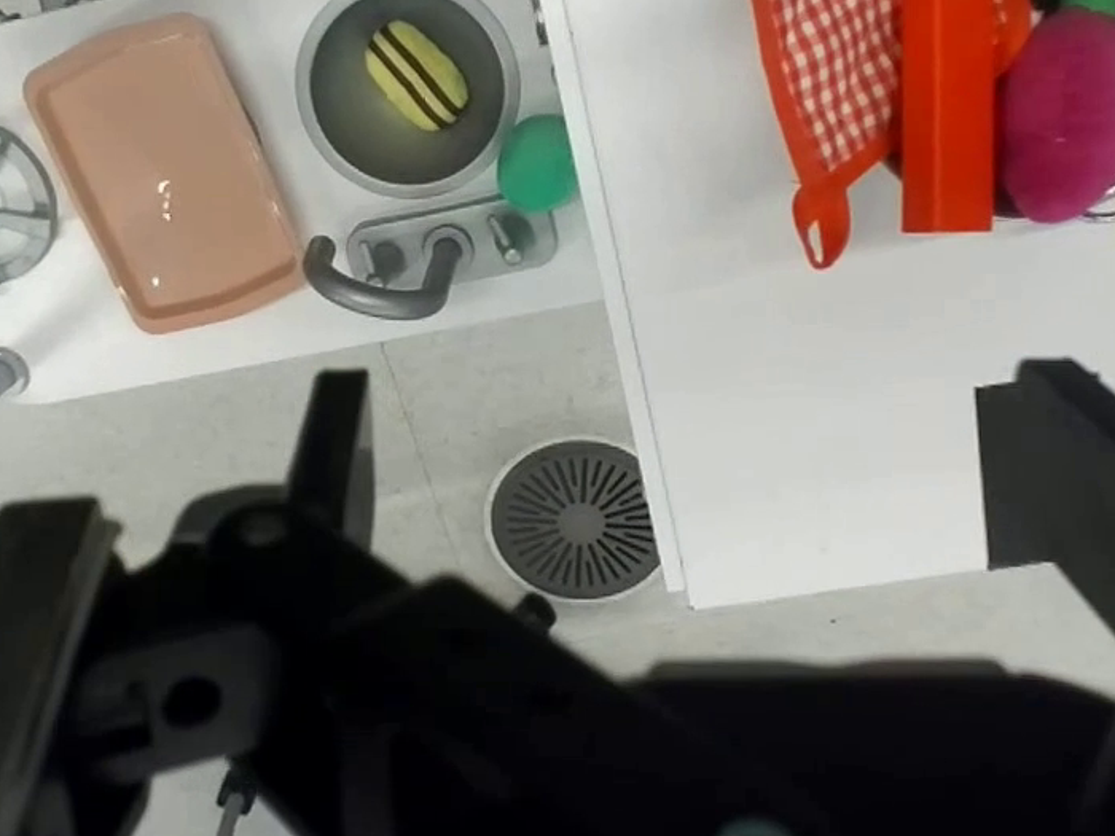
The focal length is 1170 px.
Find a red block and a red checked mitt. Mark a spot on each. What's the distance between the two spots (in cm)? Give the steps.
Red block: pixel (946, 96), depth ≈ 38.6 cm
Red checked mitt: pixel (851, 2), depth ≈ 38.8 cm
Gap across the image ≈ 4.4 cm
Depth gap = 38.8 - 38.6 = 0.2 cm
Total distance = sqrt(gap across the image^2 + depth gap^2) = sqrt(4.4^2 + 0.2^2) = 4.4 cm
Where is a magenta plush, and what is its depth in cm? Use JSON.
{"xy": [1075, 113], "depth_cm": 37.4}
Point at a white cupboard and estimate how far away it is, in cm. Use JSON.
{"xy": [789, 397], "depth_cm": 49.8}
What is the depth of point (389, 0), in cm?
85.5
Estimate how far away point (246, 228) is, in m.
0.880
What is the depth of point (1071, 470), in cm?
14.7
